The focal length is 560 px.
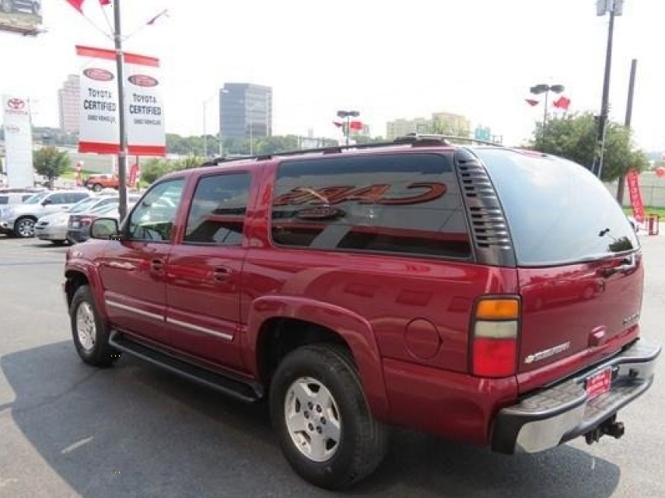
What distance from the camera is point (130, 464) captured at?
3565mm

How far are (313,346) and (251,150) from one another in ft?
175

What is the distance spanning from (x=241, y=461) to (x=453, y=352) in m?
1.75

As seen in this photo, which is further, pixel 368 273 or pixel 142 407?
pixel 142 407

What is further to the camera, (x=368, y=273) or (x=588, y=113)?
(x=588, y=113)

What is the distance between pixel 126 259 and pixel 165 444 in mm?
1741

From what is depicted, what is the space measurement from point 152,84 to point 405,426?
14.5 meters

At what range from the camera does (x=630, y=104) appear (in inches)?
1151

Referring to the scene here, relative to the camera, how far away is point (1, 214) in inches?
824

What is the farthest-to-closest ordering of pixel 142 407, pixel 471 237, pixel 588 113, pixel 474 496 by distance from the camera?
pixel 588 113
pixel 142 407
pixel 474 496
pixel 471 237

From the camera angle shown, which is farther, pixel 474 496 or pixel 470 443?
pixel 474 496

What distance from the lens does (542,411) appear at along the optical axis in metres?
2.53

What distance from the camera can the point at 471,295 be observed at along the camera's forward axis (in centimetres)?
252

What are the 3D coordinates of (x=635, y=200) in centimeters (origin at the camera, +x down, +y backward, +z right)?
(-223, -2556, 1398)

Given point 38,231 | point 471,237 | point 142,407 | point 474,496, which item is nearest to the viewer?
point 471,237

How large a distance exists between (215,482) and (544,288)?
219cm

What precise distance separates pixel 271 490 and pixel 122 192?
488 inches

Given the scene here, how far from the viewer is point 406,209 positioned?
289cm

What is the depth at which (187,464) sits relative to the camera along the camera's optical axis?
3.56 meters

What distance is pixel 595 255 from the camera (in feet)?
10.1

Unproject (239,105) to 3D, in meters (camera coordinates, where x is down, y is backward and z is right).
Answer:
(-19.24, -76.49, -12.45)

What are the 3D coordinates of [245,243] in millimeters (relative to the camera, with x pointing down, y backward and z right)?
(-35, -3762, -576)

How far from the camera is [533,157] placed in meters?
3.28
